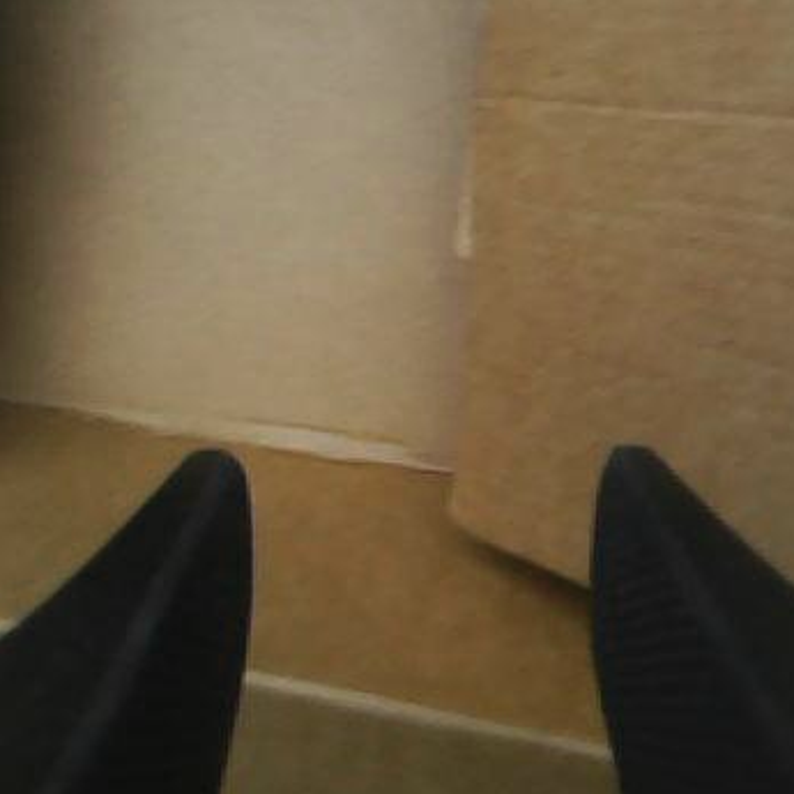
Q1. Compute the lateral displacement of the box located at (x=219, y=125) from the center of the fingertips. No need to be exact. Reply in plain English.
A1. Estimate: 51 millimeters to the left.

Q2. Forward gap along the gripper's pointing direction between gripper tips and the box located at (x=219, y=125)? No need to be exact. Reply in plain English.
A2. That'd be 197 millimeters.

